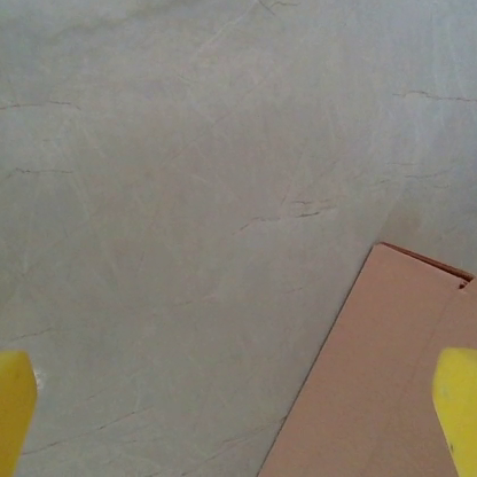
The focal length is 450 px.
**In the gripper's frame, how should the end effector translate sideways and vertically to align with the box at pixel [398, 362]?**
5.3 centimeters right, 3.6 centimeters down

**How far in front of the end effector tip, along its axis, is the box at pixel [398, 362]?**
3.8 centimeters

